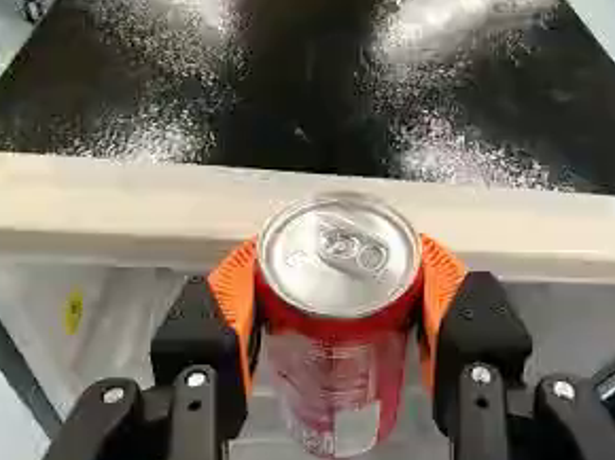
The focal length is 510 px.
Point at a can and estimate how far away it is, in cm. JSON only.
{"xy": [342, 270], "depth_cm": 16.7}
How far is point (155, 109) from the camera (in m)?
0.301
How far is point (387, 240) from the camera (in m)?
0.176
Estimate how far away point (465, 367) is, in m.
0.128
